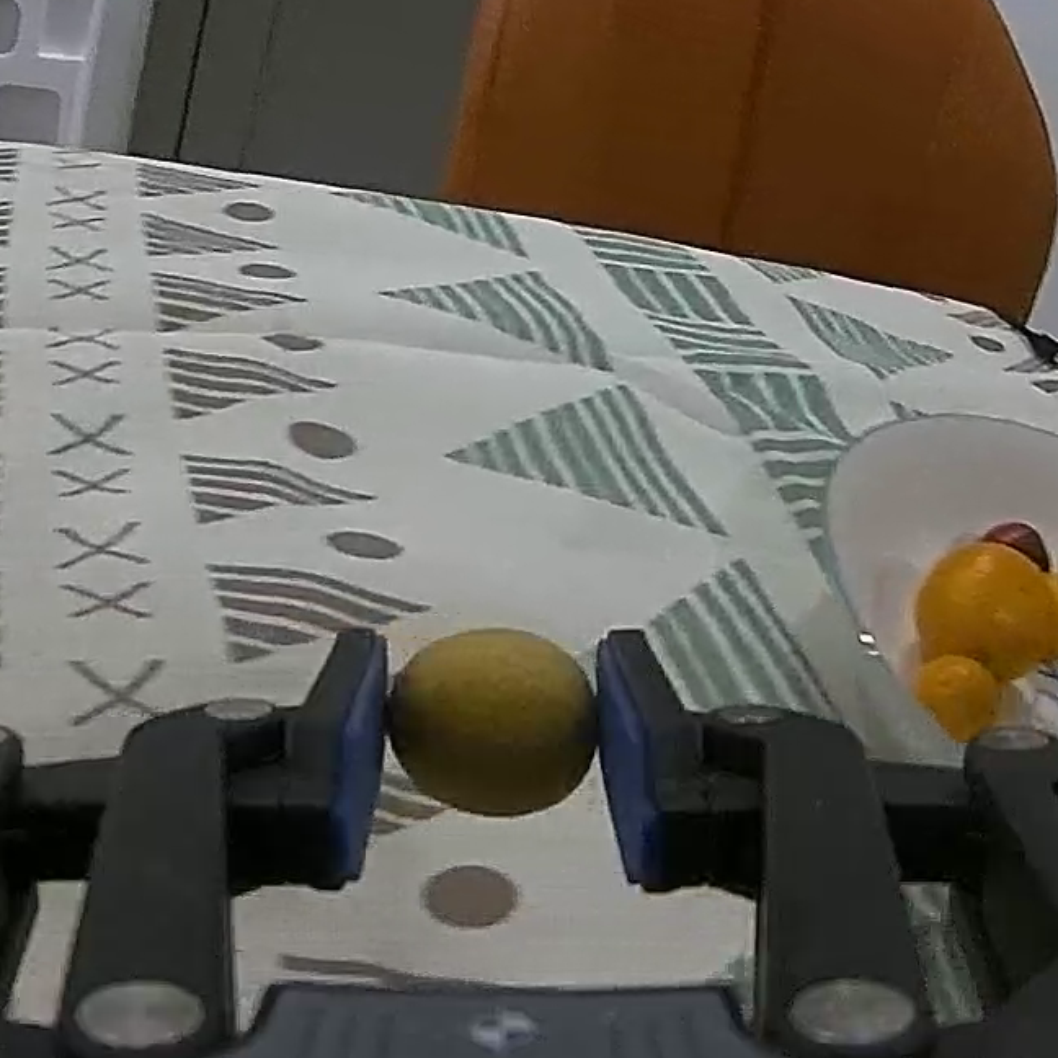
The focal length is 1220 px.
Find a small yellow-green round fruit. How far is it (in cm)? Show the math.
Location: (495, 727)
Edges: (491, 629), (491, 815)
Span in pixels = 815 - 629 = 186 px
Real span ≈ 2.1 cm
Distance from the camera = focal length * real span / span in pixels = 1220 * 2.1 / 186 = 13.8 cm
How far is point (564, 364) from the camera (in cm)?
39.9
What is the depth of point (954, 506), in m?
0.348
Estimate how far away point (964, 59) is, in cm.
81.1
